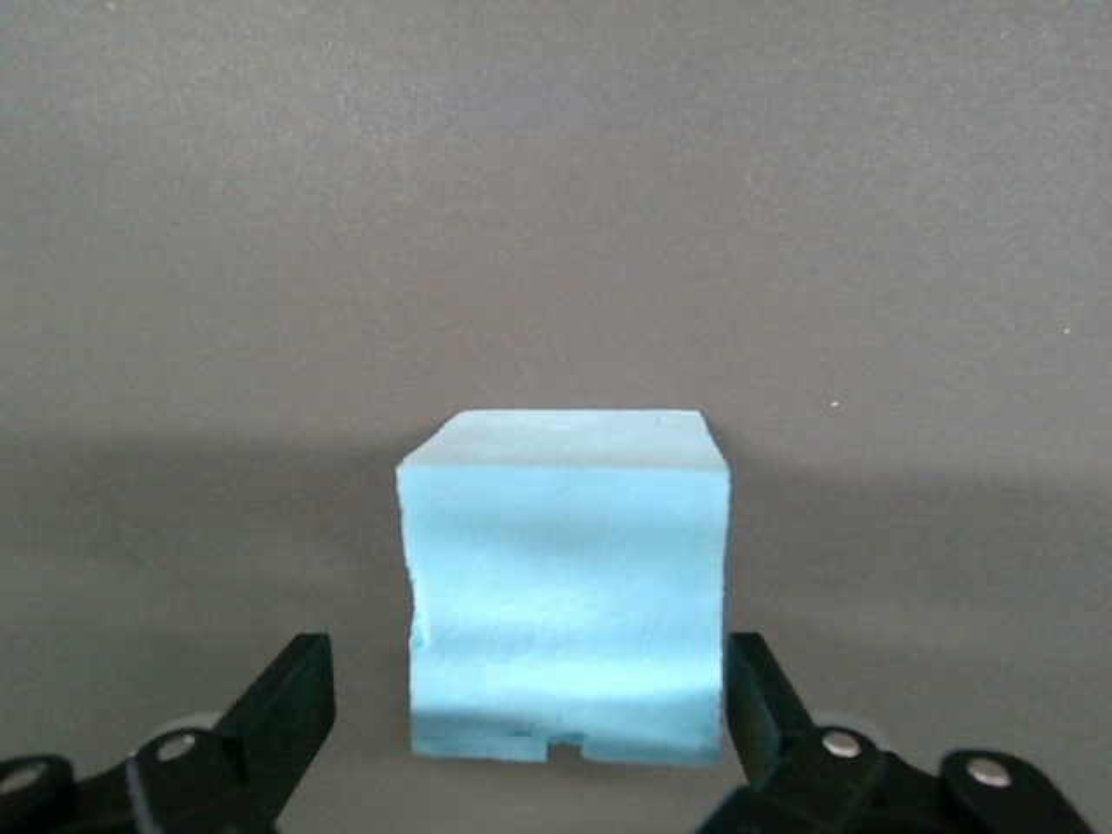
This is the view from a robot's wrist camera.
<question>From where this photo was taken, how far away is the blue block?
A. 6 centimetres
B. 12 centimetres
C. 4 centimetres
D. 9 centimetres</question>
<answer>B</answer>
<question>Across, is the blue block bigger than 3 centimetres?
A. Yes
B. No</question>
<answer>A</answer>
